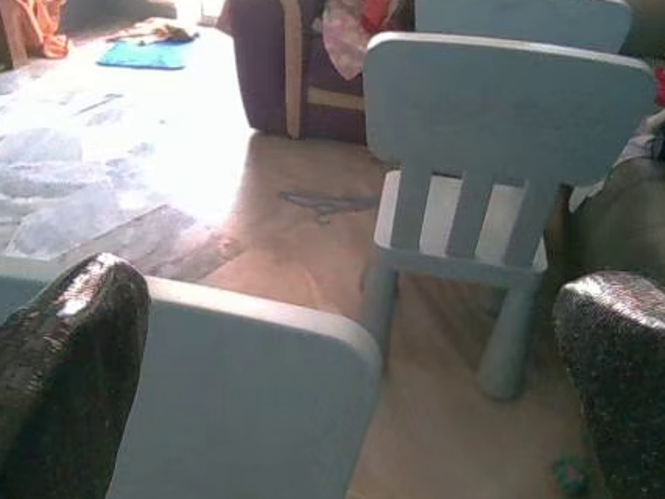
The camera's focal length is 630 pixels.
(1) Work out how far the point at (482,161) is from the camera's viewpoint. Give it in cm. Roughly is fine. Answer in JSON.
Solution: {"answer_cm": 93}
(2) Looking at this photo, what's the depth of the point at (388,226), in cm? Roughly is fine. Answer in JSON.
Solution: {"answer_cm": 110}
(3) So how far away from us is the point at (424,24) in this picture, in cm? Roughly is fine. Answer in JSON.
Solution: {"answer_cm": 118}
